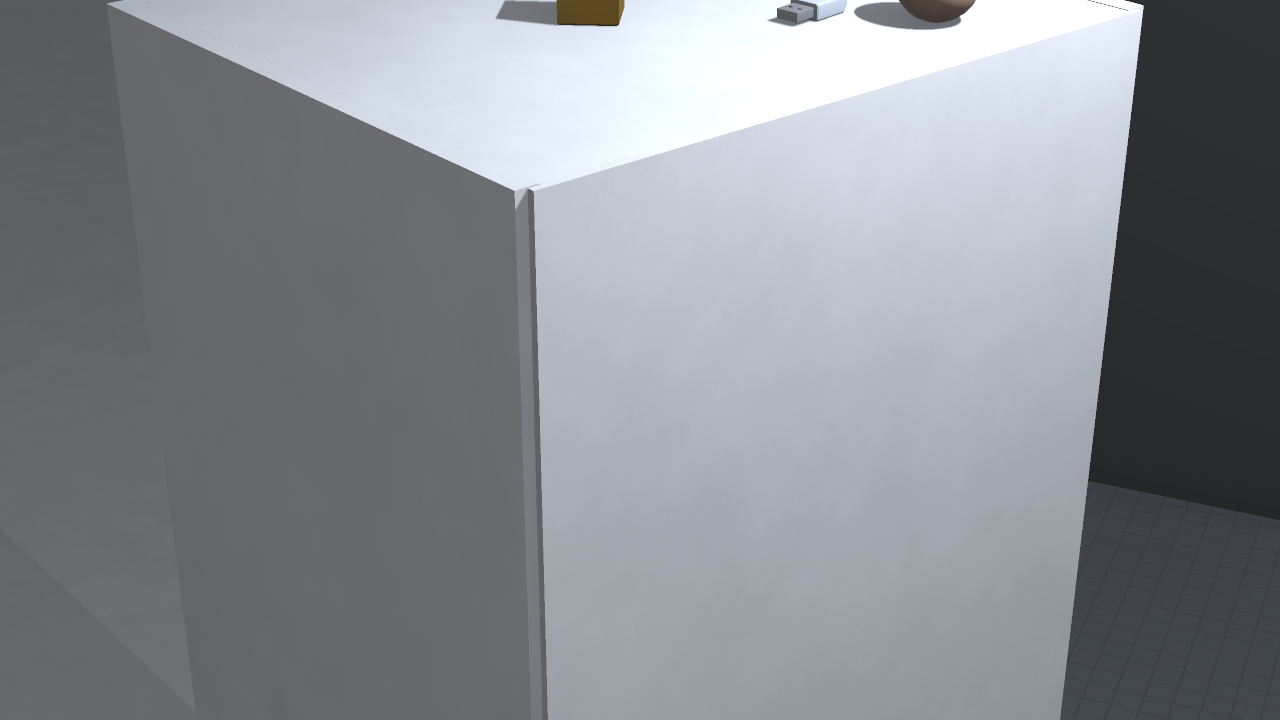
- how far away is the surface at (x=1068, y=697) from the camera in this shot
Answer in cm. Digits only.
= 126.4
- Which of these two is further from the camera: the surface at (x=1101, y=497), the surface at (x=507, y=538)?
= surface at (x=1101, y=497)
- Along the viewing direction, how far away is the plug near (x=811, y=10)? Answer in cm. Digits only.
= 87.1
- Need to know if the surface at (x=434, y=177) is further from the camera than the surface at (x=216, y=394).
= No.
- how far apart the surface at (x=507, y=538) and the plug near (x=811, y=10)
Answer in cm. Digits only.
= 28.5
